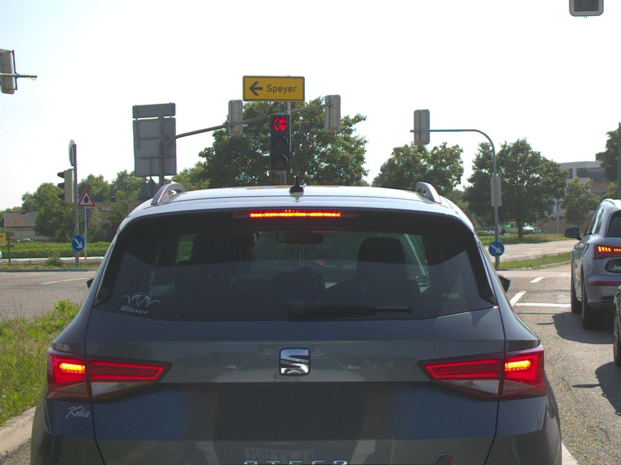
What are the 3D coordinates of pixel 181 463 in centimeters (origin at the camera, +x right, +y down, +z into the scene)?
(-38, 68, 394)

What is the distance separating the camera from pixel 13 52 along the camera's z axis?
40563 millimetres

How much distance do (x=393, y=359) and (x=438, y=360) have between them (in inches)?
6.4

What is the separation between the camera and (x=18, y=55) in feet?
133

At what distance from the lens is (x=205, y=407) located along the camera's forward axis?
158 inches

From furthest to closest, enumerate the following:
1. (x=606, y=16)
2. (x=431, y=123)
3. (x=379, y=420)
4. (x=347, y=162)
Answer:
1. (x=347, y=162)
2. (x=431, y=123)
3. (x=606, y=16)
4. (x=379, y=420)

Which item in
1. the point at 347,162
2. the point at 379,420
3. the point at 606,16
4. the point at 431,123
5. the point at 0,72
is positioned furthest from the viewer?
the point at 347,162

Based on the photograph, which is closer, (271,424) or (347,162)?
(271,424)

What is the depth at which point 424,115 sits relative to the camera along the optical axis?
51.3 m

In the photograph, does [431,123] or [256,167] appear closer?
[431,123]

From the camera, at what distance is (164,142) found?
5275 cm

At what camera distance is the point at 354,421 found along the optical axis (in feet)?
13.3

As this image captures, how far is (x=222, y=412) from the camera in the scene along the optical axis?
400cm

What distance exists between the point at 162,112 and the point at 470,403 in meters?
49.2

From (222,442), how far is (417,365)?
0.63 metres

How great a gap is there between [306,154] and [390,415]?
62942mm

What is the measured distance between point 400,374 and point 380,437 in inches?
7.7

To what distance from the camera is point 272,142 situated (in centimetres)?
6720

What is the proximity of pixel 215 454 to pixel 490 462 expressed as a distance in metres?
0.82

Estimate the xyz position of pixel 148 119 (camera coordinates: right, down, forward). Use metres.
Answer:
(-6.46, -4.47, 53.04)

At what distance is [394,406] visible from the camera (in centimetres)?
397

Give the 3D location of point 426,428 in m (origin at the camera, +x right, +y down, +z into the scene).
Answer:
(0.34, 0.58, 3.96)

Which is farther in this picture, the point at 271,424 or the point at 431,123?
the point at 431,123
